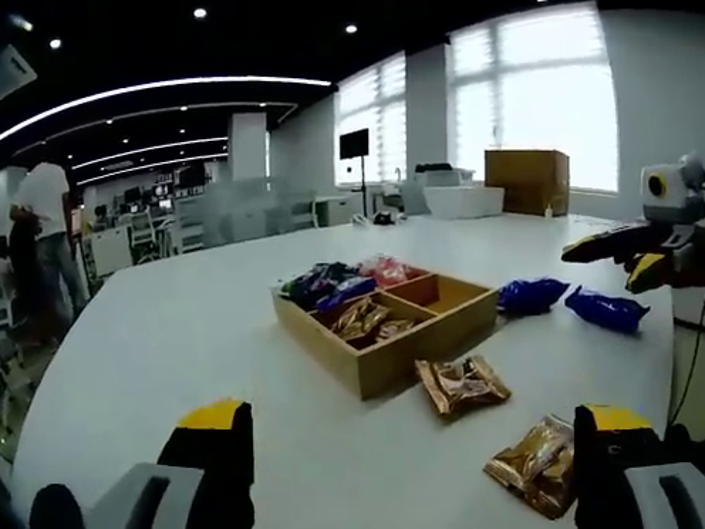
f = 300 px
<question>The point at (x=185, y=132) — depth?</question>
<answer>around 5.461 m</answer>
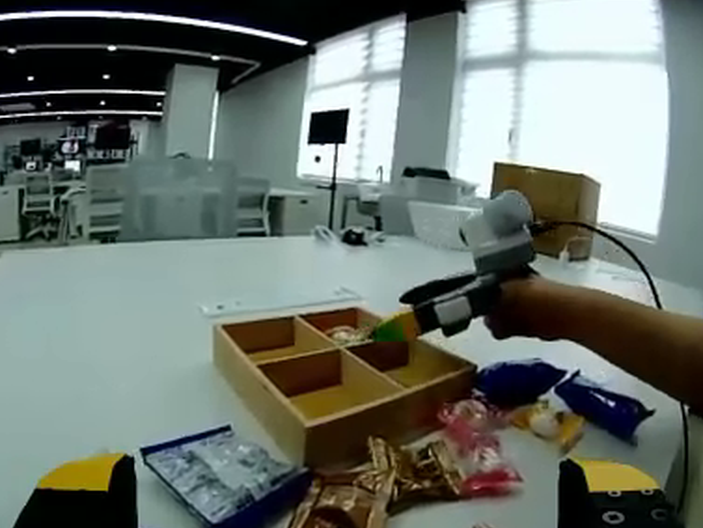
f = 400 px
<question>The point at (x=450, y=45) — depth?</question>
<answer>around 2.927 m</answer>
